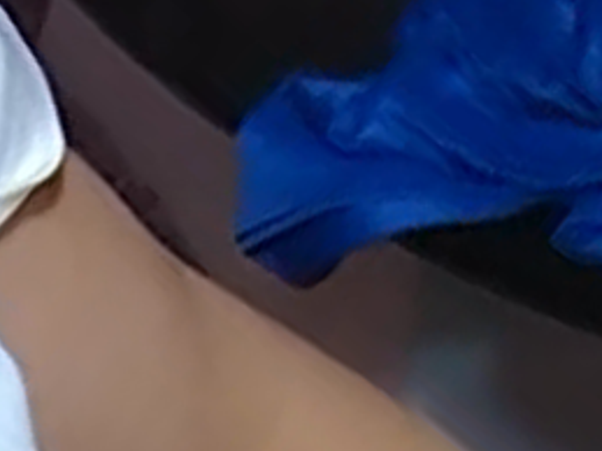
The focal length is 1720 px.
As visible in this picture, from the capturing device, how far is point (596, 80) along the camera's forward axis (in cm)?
76.2

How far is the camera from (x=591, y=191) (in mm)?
772

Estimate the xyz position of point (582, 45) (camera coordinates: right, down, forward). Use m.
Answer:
(0.125, -0.080, 0.760)

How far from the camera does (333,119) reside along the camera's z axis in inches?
30.41

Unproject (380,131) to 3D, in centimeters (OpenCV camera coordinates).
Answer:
(3.6, -4.2, 77.2)

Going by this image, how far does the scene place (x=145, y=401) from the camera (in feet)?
1.146

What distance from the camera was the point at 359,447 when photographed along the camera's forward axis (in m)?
0.382

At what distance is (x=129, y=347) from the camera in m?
0.343

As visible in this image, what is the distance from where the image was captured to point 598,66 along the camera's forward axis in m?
0.756

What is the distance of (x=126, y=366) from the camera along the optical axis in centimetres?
34.4

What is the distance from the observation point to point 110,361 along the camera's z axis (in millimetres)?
341
